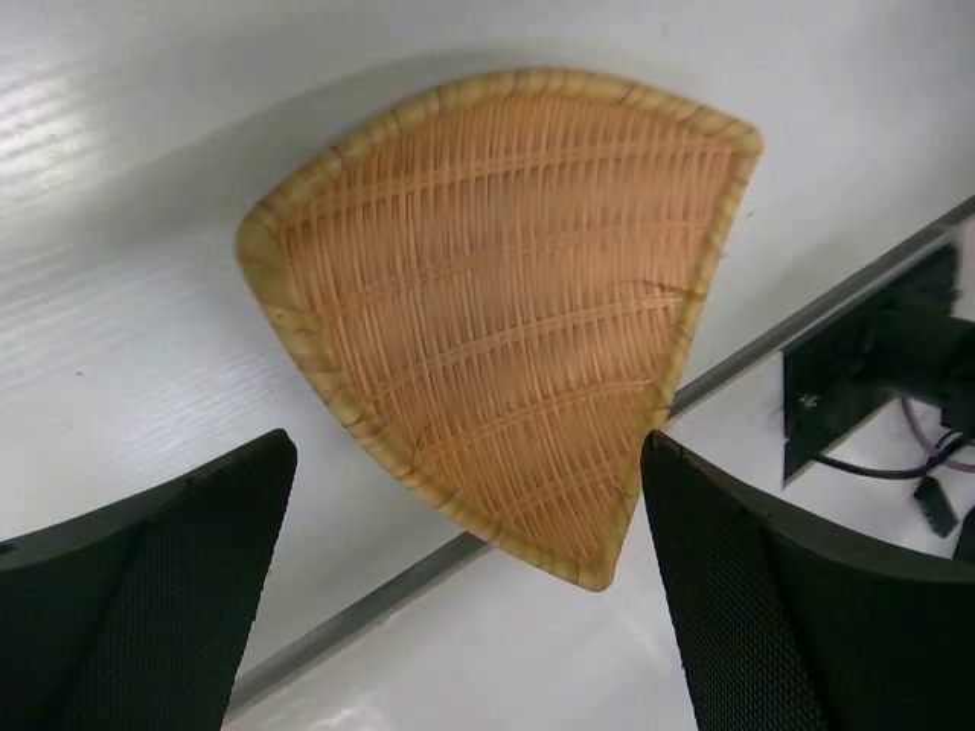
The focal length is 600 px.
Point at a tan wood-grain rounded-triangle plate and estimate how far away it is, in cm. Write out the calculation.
Pixel: (482, 274)
Edges: (399, 479), (541, 70)
Size in the image = √((541 - 399)² + (479 - 70)²) = 433 px
Actual size ≈ 17.1 cm
Distance = focal length · actual size / size in the image = 600 · 17.1 / 433 = 23.7 cm
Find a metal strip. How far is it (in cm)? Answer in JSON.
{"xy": [357, 617], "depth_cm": 30.2}
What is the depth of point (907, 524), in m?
0.622
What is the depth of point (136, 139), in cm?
19.3
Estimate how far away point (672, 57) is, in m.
0.287
